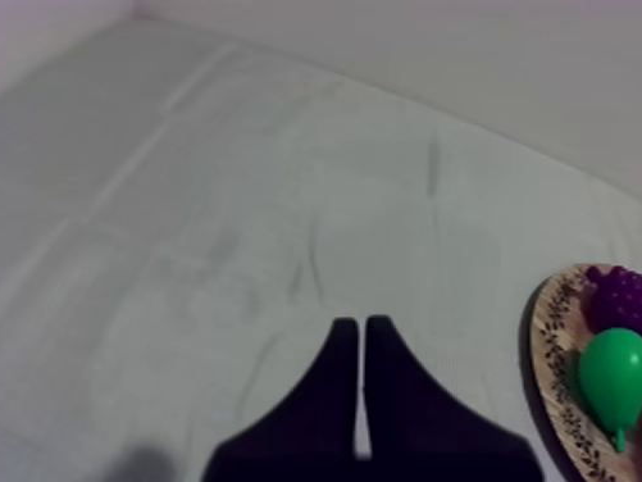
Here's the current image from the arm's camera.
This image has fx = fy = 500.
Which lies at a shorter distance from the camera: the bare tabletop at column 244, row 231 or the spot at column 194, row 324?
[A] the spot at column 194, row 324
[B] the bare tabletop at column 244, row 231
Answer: A
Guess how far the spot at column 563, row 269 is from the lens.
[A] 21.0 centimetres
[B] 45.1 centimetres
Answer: B
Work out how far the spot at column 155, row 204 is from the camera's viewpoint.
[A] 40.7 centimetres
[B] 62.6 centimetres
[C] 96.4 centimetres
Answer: A
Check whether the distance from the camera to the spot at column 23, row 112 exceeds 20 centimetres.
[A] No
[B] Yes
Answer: B
